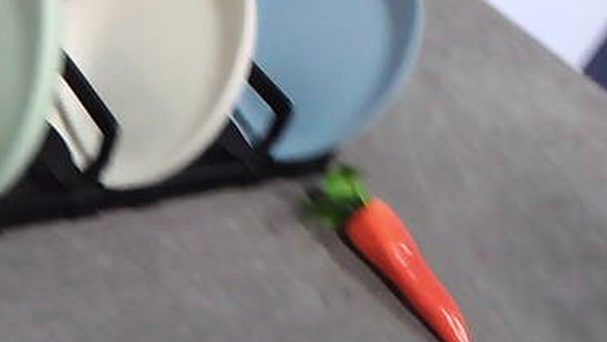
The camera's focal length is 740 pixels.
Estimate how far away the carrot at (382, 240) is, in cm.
57.1
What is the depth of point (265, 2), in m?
0.633
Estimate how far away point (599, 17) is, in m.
1.311
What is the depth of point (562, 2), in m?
1.235
